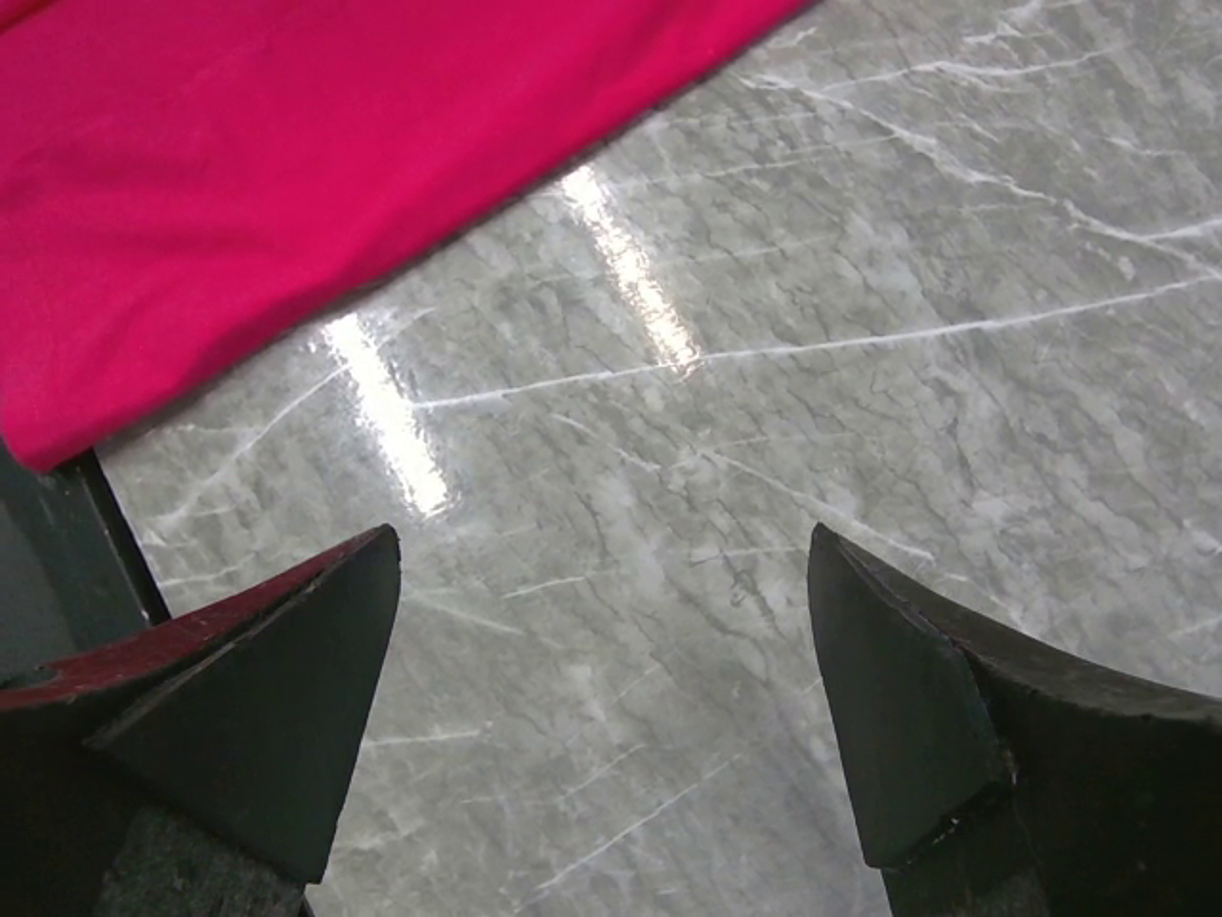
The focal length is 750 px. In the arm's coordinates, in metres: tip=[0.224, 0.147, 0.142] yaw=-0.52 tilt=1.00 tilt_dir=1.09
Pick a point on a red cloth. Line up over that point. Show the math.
Red cloth: pixel (218, 167)
Spot straight below the gripper: (635, 547)
Offset right in the picture ≈ -0.168 m
Offset up in the picture ≈ 0.151 m
Picture right, in the arm's axes = (cos(yaw), sin(yaw)) = (cos(-0.52), sin(-0.52)) = (0.868, -0.497)
Picture up, in the arm's axes = (-sin(yaw), cos(yaw)) = (0.497, 0.868)
Move = offset right × picture right + offset up × picture up = -0.168 × (0.868, -0.497) + 0.151 × (0.497, 0.868) = (-0.071, 0.215) m
New position = tip + move = (0.224, 0.147) + (-0.071, 0.215) = (0.153, 0.362) m
Distance to move = √((-0.071)² + 0.215²) = 0.226 m
Lined up before the move (within 0.02 m)? 0.226 ≥ 0.02, so no
